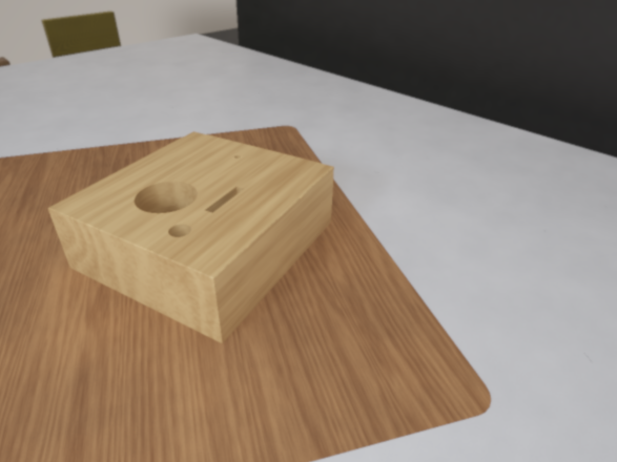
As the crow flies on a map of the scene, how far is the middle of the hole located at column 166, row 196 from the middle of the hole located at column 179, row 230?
4.3 cm
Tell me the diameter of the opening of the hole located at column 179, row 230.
1.4 cm
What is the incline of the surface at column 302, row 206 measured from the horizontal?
90 deg
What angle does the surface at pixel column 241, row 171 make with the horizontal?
0 deg
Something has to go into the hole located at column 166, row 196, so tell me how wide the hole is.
4.2 cm
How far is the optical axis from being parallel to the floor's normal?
54 deg
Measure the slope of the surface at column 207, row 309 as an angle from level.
90 deg
